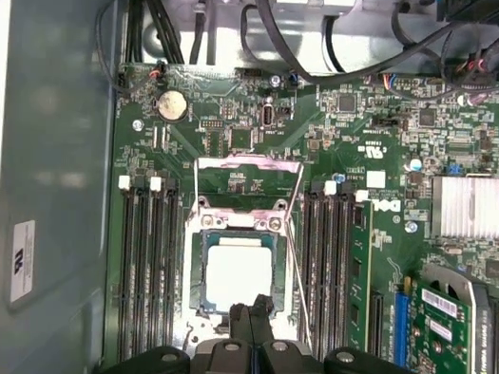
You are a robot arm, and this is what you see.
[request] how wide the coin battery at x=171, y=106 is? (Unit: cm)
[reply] 2.3 centimeters
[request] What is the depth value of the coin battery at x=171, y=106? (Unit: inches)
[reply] 10.2 inches or so.
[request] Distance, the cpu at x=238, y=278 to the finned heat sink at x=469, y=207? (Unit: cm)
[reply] I get 16.7 centimeters.
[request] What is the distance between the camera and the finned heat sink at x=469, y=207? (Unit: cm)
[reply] Its depth is about 25.8 centimeters.
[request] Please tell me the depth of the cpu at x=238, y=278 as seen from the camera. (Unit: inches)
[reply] I'd say 10.0 inches.
